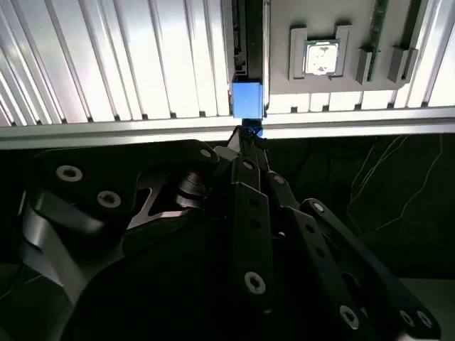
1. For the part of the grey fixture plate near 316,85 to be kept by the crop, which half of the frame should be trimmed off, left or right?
Left.
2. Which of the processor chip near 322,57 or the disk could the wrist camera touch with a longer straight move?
The processor chip.
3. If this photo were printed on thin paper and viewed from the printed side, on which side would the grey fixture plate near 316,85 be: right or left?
Right.
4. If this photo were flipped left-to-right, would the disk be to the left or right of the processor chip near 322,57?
Right.
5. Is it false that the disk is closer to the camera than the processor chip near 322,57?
No.
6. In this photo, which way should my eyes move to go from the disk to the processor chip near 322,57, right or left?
Right.
